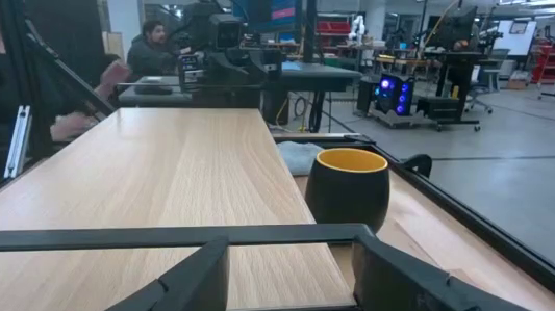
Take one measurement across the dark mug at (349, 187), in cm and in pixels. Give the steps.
True span ≈ 9.6 cm
Opposite edges: (308, 181), (388, 194)
Apparent span = √((388 - 308)² + (194 - 181)²) = 81 px
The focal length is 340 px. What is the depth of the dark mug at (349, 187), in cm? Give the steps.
Depth = focal length × true span / apparent span = 340 × 9.6 / 81 = 40.3 cm
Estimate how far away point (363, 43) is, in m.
4.957
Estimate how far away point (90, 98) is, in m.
0.704
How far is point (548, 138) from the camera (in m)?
4.166
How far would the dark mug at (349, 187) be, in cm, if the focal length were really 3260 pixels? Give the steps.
Depth = focal length × true span / apparent span = 3260 × 9.6 / 81 = 386.4 cm
